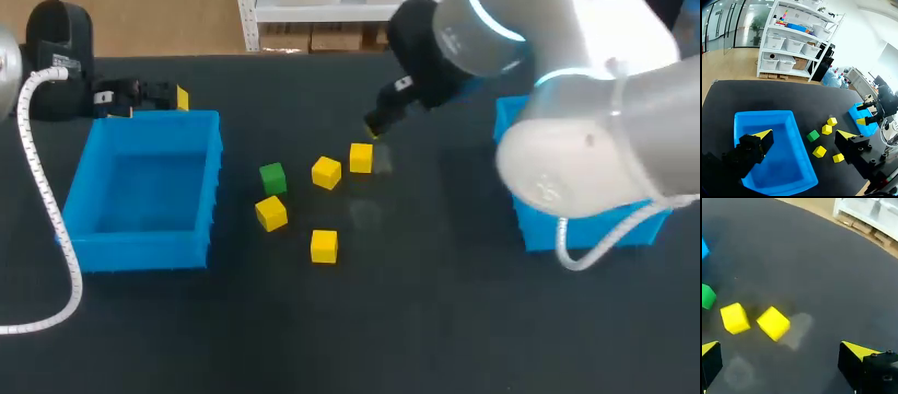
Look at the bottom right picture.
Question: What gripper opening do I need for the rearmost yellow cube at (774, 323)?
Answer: 3.8 centimetres

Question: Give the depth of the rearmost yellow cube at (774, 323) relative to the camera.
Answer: 20.5 centimetres

